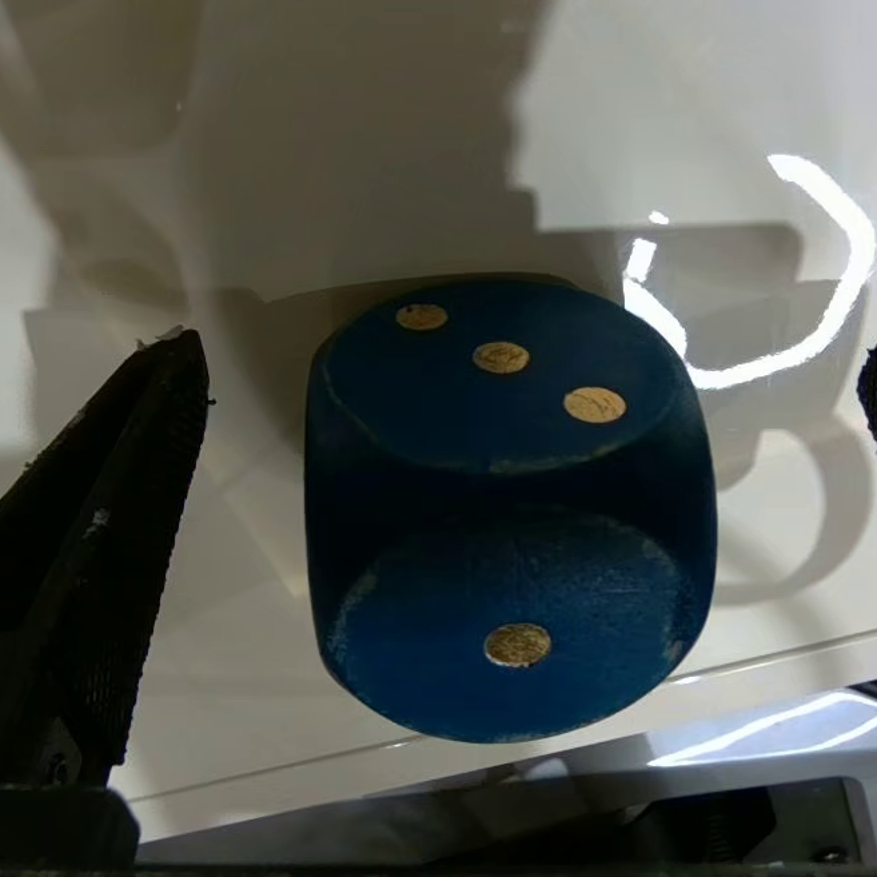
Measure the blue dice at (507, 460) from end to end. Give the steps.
Actual span ≈ 6.7 cm
Edges: (499, 279), (521, 739)
Span in pixels = √((521 - 499)² + (739 - 279)²) = 461 px
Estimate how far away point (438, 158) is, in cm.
12.8
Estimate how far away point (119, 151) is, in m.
0.12
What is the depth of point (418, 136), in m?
0.13
